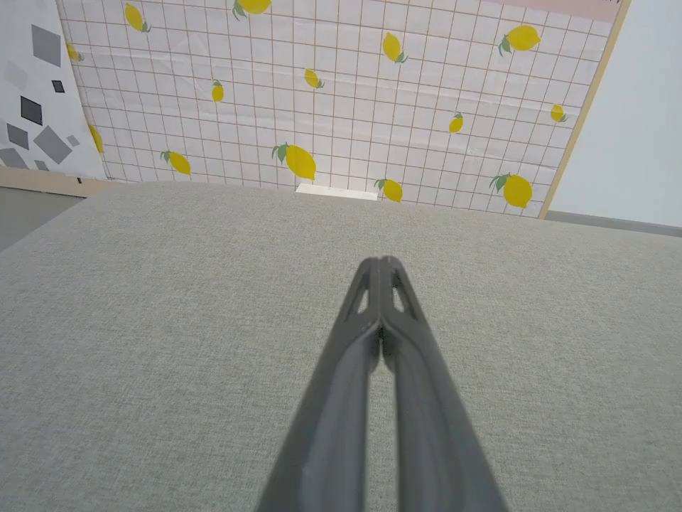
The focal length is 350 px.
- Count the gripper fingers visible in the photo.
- There are two gripper fingers.
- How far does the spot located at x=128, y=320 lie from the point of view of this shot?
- about 10.2 in
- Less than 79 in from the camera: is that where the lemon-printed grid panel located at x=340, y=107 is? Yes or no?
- yes
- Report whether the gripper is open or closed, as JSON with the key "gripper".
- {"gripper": "closed"}
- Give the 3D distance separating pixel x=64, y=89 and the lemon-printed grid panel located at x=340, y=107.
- about 28.8 in
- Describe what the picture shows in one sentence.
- A grey gripper reaches over an empty, speckled grey surface, with a white backdrop printed with a brown grid and yellow lemons behind it.
